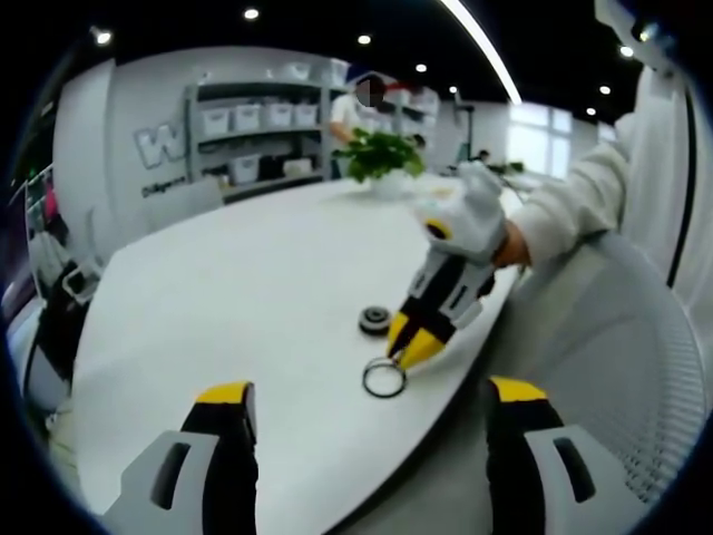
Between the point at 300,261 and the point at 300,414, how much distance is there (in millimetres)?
322

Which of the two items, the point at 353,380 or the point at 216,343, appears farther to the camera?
the point at 216,343

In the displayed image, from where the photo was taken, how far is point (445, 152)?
4605 mm

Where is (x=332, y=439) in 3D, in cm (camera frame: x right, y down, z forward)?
(-2.9, 14.6, 17.1)

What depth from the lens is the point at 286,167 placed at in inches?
91.94

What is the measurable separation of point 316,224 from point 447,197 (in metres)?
0.532

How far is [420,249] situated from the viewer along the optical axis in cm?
51.5

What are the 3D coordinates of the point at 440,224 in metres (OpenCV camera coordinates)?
(0.064, -0.042, 0.190)

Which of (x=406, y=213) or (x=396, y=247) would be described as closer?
(x=396, y=247)

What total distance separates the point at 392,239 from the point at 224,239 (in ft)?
1.562

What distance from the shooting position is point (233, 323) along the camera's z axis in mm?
299

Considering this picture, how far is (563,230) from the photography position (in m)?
0.219

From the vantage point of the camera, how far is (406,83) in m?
3.302

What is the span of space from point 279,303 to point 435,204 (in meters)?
0.266

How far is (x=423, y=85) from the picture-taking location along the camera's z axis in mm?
3669

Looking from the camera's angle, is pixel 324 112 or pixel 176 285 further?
pixel 324 112

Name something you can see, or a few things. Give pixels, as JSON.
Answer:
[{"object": "ring", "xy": [381, 379]}]

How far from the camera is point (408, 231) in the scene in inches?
24.19
